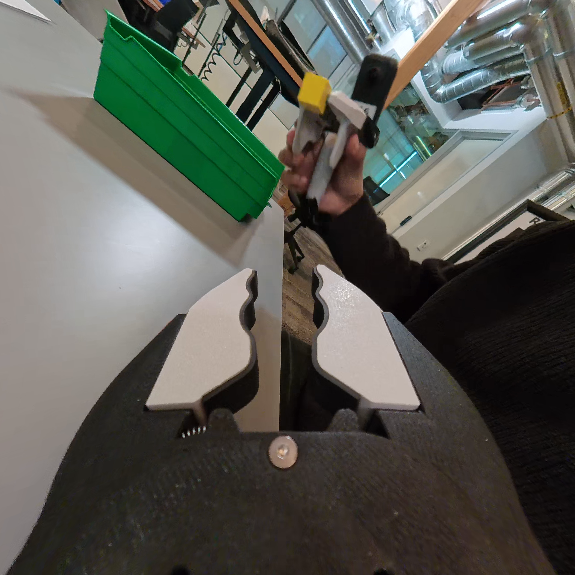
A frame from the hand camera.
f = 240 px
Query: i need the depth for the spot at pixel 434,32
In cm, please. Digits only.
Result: 211.9
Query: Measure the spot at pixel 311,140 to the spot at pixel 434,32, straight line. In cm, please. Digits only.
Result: 303.2
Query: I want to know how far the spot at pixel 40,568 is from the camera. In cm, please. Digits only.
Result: 3.9
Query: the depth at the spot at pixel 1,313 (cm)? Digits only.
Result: 13.1
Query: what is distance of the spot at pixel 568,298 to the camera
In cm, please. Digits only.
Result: 23.2
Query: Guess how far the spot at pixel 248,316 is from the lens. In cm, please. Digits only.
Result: 9.9
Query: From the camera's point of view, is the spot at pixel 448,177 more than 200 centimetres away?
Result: Yes.
